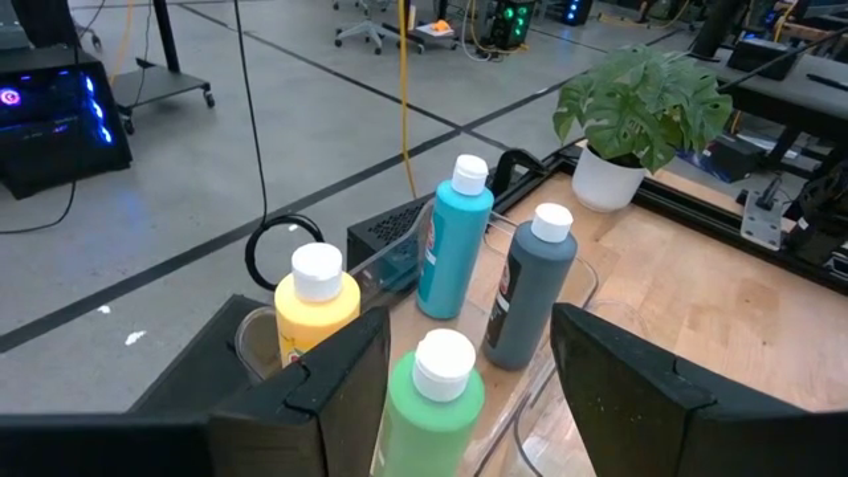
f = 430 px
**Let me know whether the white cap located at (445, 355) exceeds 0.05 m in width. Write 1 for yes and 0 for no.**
0

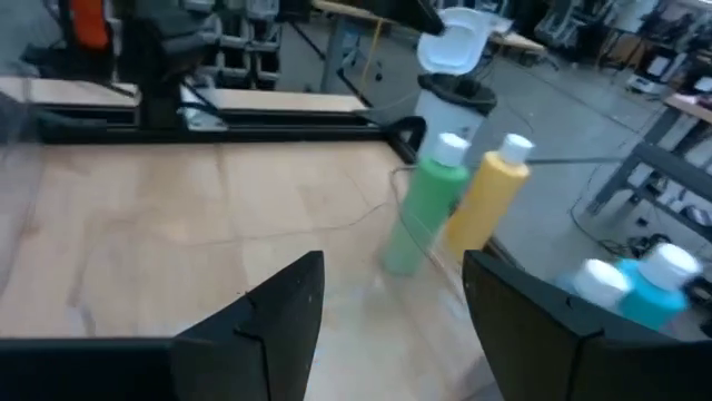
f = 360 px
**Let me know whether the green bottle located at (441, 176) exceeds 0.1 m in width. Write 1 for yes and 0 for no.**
0

